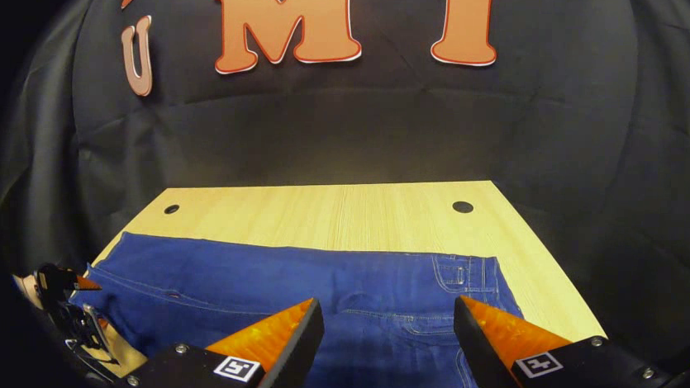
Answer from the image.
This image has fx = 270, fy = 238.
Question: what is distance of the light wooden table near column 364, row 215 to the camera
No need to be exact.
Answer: 63 centimeters

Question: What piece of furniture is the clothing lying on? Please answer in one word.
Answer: Table

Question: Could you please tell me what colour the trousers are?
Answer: Dark blue

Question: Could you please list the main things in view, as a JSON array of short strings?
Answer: ["blue jeans", "wooden table", "gripper fingers", "square printed markers", "black curtain", "large letters"]

